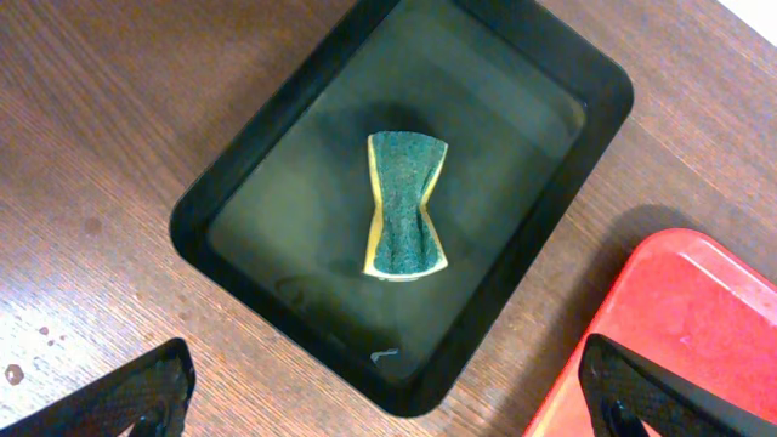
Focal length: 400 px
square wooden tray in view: no
